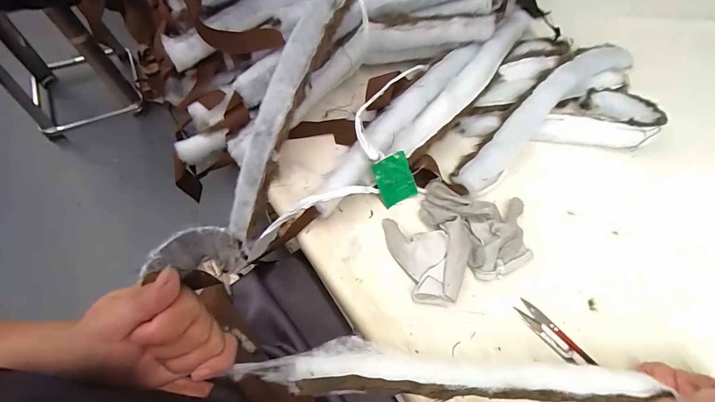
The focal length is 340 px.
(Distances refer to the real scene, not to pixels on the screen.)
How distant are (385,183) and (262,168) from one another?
147mm

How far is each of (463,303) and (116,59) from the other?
6.287 ft

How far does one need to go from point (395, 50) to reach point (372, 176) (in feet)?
0.630

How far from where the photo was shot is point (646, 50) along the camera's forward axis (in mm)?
557

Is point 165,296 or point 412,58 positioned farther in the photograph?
point 412,58

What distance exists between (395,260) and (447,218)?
0.073m

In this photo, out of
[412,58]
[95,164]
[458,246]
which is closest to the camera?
[458,246]

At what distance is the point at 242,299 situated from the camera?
49.2 centimetres

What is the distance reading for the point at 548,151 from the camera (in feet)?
1.488

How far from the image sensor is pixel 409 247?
372mm

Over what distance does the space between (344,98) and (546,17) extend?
1.297 feet

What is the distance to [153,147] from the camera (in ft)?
5.113

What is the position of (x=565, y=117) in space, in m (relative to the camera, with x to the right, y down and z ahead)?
(0.282, -0.113, 0.466)

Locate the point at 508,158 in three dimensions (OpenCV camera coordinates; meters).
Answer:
(0.192, -0.054, 0.438)

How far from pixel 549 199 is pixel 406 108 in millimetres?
212

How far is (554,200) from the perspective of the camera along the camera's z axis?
0.429 metres

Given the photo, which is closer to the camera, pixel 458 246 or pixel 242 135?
pixel 458 246

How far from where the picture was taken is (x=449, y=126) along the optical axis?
43.2 cm

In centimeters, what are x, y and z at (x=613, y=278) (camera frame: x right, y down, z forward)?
(28.4, 8.6, 38.2)

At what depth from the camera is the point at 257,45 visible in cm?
40.2

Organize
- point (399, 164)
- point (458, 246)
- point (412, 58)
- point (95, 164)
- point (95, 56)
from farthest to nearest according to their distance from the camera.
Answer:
point (95, 164), point (95, 56), point (412, 58), point (399, 164), point (458, 246)

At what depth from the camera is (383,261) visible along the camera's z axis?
378 millimetres
